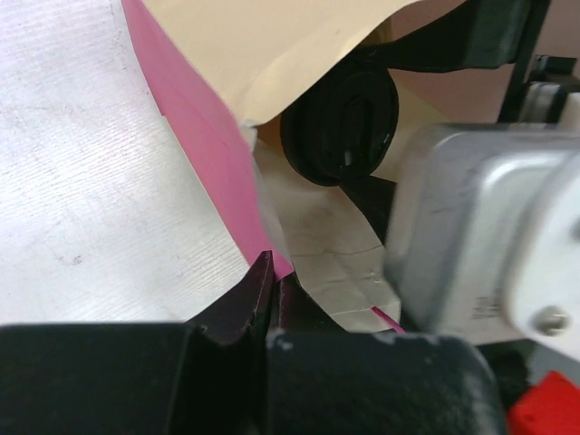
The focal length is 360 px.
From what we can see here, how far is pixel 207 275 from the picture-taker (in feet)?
1.122

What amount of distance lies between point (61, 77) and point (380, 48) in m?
0.260

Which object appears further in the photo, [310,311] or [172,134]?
[172,134]

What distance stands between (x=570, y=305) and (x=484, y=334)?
15mm

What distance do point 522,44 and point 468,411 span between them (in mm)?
145

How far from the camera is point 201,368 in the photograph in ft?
0.137

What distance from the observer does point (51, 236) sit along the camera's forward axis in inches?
11.65

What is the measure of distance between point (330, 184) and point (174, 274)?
0.182 m

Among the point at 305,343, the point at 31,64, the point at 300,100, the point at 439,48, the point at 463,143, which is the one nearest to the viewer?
the point at 305,343

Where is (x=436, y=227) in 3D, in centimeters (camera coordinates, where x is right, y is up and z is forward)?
(2.6, -0.1, 6.2)

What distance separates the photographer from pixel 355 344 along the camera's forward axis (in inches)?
1.27

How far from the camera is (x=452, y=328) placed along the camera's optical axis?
0.064m

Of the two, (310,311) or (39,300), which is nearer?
(310,311)

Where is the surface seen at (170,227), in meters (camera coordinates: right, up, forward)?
(-0.108, -0.006, 0.327)

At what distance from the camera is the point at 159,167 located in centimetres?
32.0

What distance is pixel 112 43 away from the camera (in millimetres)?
299

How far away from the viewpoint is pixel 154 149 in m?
0.317
